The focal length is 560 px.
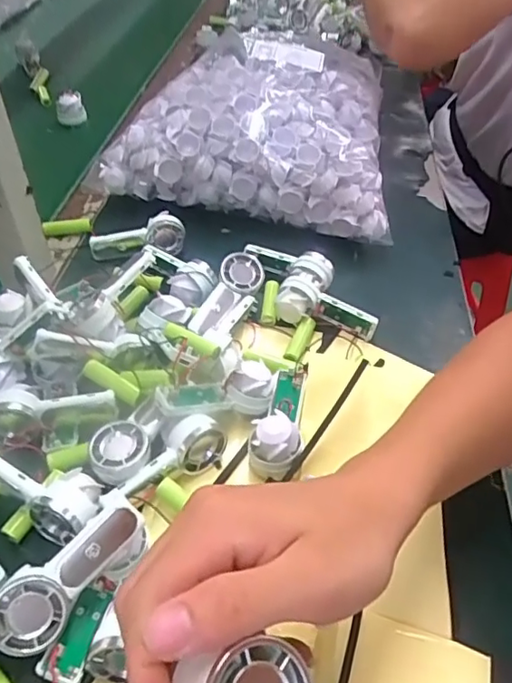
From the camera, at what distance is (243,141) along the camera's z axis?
1.808 feet

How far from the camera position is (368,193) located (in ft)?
1.864

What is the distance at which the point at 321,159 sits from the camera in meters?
0.553

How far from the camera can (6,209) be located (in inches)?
18.03

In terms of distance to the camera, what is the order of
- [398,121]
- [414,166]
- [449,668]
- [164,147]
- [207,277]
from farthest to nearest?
[398,121], [414,166], [164,147], [207,277], [449,668]

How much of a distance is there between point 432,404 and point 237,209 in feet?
1.133

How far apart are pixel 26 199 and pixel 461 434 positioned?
0.393 meters

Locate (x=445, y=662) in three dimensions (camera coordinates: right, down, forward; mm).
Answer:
(110, 186, 329)

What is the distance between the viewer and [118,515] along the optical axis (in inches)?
13.00

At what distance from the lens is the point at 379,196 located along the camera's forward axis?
57.2 centimetres

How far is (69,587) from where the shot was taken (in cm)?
32.1

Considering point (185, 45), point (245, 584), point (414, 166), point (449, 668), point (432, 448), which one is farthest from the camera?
point (185, 45)

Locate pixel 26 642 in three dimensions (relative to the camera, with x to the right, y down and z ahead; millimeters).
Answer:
(-123, 162, 312)

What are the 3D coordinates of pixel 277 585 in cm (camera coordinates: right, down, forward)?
(0.8, 8.7, 20.4)

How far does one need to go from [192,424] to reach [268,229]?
0.918 ft

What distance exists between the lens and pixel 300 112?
0.570 m

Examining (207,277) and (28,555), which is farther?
(207,277)

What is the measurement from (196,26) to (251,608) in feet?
3.179

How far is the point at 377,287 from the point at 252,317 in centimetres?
14.0

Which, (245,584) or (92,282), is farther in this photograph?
(92,282)

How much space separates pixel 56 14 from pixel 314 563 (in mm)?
1416

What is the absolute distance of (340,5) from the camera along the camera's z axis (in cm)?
101.8

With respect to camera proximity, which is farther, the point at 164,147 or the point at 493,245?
the point at 493,245
